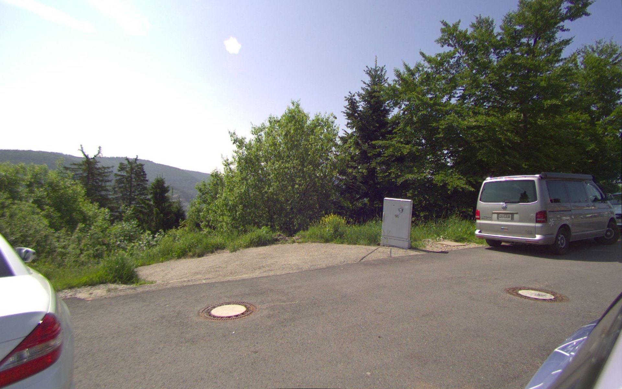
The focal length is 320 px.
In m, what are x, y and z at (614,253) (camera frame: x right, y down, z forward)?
(7.56, 1.47, 7.90)

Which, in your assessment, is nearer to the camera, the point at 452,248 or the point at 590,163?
the point at 452,248

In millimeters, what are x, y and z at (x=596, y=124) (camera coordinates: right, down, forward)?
(15922, -3498, 17646)

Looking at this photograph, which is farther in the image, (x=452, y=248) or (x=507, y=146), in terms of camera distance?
(x=507, y=146)

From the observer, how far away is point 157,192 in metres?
32.0

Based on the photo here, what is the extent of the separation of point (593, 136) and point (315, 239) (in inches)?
658

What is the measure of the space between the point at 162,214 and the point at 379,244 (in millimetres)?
29073

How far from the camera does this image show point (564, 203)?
7.97 metres

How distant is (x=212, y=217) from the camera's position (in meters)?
16.4

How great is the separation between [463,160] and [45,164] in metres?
18.8

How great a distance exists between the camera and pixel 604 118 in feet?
53.6

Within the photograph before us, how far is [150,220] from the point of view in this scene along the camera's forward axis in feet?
107

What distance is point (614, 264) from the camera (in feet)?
21.9

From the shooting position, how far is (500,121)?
11.5 meters

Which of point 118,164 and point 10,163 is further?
point 118,164

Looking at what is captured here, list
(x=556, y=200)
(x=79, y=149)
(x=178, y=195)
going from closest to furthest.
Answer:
(x=556, y=200) < (x=178, y=195) < (x=79, y=149)

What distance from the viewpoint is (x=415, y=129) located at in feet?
49.2

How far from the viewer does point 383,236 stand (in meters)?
9.23

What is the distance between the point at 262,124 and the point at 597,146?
16474 millimetres

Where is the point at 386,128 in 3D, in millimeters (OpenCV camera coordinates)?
(3880, -2936, 15723)

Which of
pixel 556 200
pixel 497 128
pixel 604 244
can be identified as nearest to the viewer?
pixel 556 200

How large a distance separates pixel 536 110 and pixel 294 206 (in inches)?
401

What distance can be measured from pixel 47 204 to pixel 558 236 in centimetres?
1769
